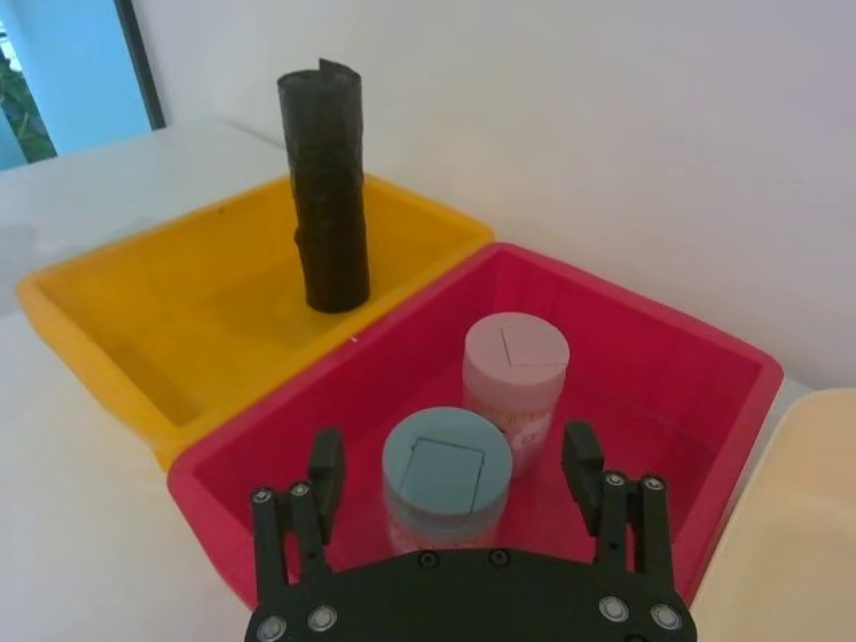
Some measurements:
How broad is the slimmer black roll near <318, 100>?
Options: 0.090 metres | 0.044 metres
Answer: 0.044 metres
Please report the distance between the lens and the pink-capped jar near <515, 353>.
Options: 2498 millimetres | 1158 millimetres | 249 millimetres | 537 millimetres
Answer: 249 millimetres
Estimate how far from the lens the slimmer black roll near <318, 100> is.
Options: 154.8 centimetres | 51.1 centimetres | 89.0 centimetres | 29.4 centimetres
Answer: 29.4 centimetres
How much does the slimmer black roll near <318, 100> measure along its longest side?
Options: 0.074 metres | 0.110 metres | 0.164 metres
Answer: 0.164 metres
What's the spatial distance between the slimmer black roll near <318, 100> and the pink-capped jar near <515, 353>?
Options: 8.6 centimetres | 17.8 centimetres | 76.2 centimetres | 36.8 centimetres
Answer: 17.8 centimetres
